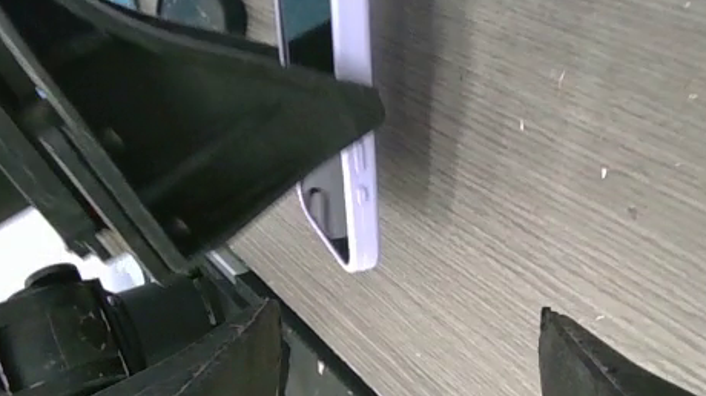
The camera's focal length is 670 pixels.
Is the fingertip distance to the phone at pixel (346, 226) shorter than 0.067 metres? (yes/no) No
